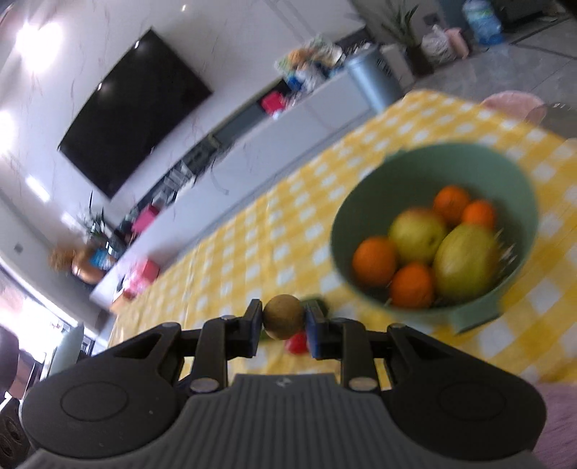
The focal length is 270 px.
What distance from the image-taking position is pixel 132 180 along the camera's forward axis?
189.5 cm

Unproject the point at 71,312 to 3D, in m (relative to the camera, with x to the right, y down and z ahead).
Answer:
(-2.231, 0.728, 2.118)

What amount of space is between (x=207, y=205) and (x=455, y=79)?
1.878m

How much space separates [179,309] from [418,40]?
2150mm

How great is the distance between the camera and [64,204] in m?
1.881

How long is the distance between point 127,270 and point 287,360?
7.429 feet

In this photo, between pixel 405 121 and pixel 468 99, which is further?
pixel 468 99

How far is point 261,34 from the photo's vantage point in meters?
1.403

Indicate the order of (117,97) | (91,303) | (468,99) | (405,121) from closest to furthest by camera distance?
(405,121) < (468,99) < (117,97) < (91,303)

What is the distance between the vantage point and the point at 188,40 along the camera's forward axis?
4.426ft

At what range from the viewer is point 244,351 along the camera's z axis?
0.316 ft

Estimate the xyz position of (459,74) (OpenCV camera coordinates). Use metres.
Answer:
(1.121, -1.078, 1.202)

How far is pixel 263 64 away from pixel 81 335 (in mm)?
1860

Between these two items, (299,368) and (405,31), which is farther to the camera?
(405,31)

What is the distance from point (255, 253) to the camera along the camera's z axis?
483 millimetres

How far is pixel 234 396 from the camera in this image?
0.171ft

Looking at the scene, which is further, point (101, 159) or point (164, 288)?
point (101, 159)

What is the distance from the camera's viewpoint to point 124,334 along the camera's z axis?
25.54 inches

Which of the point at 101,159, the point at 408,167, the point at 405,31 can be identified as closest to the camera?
the point at 408,167

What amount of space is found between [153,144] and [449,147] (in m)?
1.930

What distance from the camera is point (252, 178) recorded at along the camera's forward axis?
5.757 ft

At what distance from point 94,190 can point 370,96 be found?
222.5 cm

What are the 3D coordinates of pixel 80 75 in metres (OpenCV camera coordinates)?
(-1.535, -1.262, 1.298)
